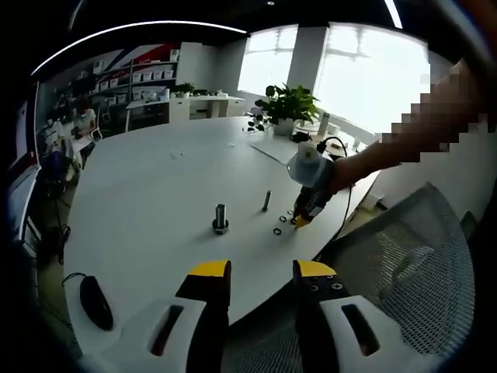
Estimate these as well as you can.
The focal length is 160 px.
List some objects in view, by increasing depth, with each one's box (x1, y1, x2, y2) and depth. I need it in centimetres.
- metal bolt: [215, 204, 226, 229]; 30.9 cm
- green potted plant: [255, 84, 318, 135]; 92.0 cm
- white cabinet: [169, 99, 190, 123]; 254.1 cm
- green potted plant: [175, 82, 195, 98]; 270.6 cm
- white cabinet: [221, 99, 245, 117]; 345.7 cm

